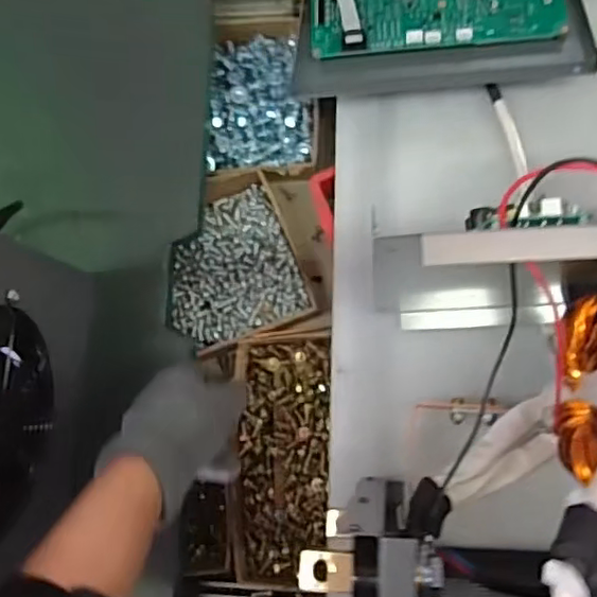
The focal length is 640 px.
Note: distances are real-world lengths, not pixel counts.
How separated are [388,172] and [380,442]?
22.3 centimetres

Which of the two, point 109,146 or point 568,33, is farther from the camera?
point 109,146

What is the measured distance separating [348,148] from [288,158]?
0.207ft

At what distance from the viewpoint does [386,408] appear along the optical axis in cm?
51.1

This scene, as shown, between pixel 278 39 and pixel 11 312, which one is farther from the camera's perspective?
pixel 278 39

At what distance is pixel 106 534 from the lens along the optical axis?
33.1cm

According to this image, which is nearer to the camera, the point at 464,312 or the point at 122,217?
the point at 464,312

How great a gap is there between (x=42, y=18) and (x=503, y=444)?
20.51 inches

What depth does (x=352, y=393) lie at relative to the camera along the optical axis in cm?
52.1

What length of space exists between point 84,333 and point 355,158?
26.6 cm

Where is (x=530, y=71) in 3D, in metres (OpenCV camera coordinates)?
(0.184, -0.180, 0.509)

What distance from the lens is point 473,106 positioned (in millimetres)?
529

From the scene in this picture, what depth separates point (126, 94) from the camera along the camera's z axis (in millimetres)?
568

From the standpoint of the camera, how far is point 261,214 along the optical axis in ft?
1.994

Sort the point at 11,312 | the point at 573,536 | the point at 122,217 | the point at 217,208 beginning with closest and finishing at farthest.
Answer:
the point at 573,536
the point at 11,312
the point at 122,217
the point at 217,208

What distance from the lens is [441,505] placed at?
0.378 metres

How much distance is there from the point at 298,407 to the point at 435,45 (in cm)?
32.3

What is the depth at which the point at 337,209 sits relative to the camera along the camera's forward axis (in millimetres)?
546

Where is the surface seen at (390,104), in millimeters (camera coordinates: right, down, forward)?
(78, -164, 545)

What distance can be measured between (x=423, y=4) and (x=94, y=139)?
0.302m

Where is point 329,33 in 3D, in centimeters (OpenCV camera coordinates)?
(2.5, -21.5, 52.2)

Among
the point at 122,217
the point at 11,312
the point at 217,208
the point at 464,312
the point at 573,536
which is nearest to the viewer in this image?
the point at 573,536

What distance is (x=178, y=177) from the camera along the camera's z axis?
556mm
